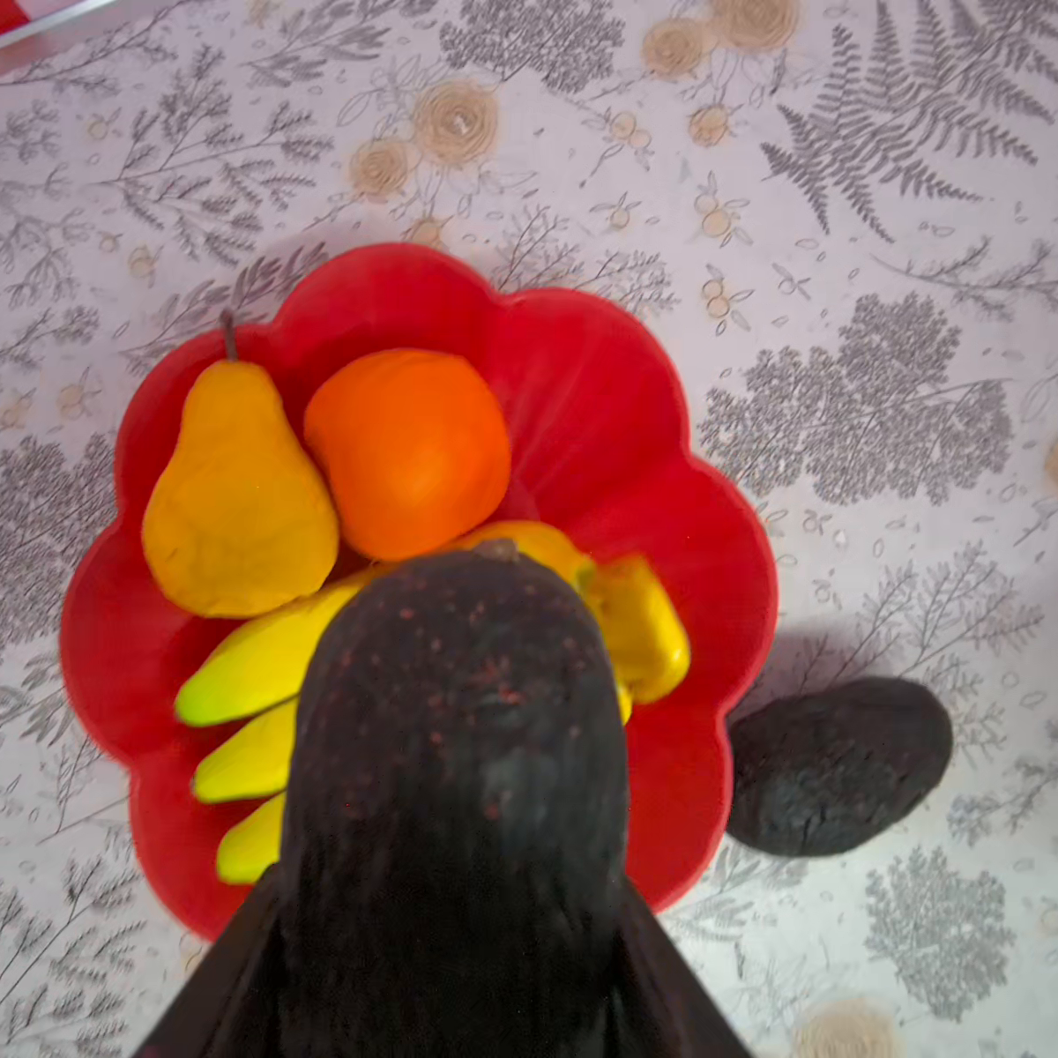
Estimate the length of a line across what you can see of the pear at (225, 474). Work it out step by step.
Real size: about 5.4 cm
Edges: (144, 516), (295, 438)
Size in pixels = sqrt((295 - 144)^2 + (516 - 438)^2) = 170 px
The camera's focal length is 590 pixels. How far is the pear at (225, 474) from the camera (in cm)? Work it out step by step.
Distance = focal length * real size / size in pixels = 590 * 5.4 / 170 = 18.7 cm
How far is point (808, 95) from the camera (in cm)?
27.4
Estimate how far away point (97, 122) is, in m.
0.291
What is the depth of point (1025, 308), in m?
0.261
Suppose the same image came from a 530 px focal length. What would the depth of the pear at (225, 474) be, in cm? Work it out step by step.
Distance = focal length * real size / size in pixels = 530 * 5.4 / 170 = 16.8 cm
